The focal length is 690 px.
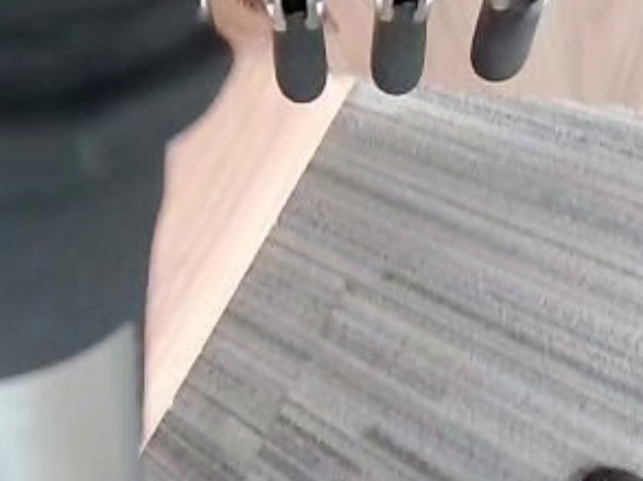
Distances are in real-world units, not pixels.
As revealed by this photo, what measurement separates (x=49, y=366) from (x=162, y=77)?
0.096 ft

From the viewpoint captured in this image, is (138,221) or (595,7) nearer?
(138,221)

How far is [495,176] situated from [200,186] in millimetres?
287

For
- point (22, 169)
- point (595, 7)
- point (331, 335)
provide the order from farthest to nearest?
point (331, 335) > point (595, 7) > point (22, 169)

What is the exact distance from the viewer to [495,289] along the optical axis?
645 mm

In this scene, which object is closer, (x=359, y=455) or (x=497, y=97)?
(x=359, y=455)

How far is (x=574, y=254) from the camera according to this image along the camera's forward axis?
639mm

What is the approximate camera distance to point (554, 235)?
2.137 feet

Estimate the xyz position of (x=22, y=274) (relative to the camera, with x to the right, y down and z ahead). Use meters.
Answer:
(-0.026, 0.003, 0.058)

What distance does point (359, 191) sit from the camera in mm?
725

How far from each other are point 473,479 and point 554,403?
9.3 centimetres

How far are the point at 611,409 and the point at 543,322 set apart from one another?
3.46 inches

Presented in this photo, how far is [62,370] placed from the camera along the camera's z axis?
0.212ft

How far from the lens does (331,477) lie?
61.4cm

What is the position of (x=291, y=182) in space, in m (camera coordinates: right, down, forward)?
(-0.033, -0.063, 0.754)

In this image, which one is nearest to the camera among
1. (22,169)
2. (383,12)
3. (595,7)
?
(22,169)

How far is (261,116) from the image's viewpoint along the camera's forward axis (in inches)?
27.91

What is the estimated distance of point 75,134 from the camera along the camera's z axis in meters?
0.055

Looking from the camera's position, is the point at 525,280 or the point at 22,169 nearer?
the point at 22,169

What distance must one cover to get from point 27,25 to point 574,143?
68.7cm

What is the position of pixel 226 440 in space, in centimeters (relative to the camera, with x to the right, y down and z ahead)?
(-9.2, 19.3, 65.2)

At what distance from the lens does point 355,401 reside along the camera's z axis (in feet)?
2.084

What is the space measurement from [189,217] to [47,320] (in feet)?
2.014
